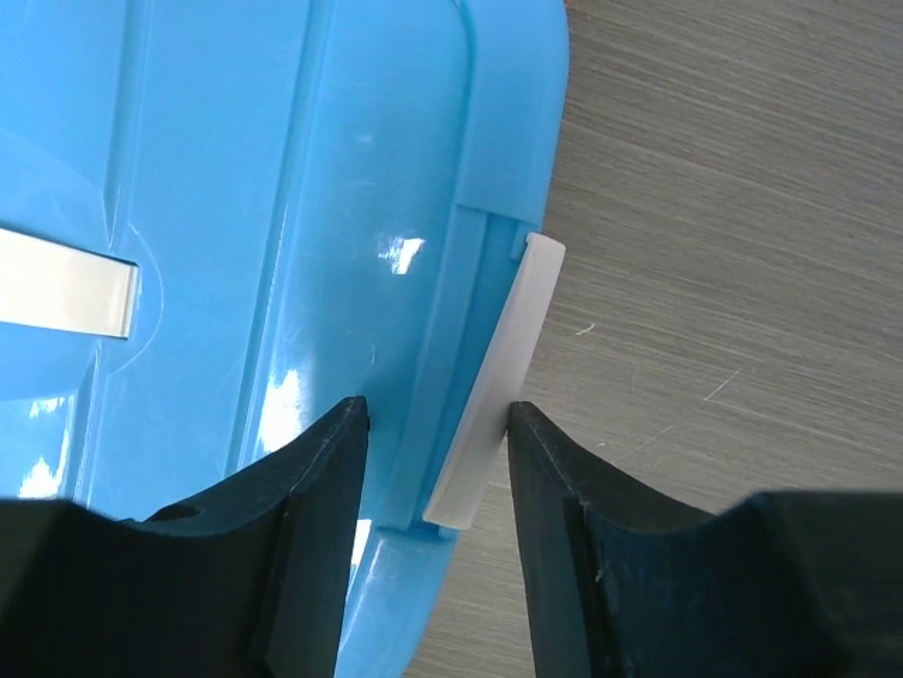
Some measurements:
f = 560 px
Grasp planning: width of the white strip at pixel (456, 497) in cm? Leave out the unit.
1.2
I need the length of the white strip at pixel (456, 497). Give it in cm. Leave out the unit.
8.1
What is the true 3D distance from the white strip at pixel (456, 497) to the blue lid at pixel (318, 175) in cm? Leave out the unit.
9.1
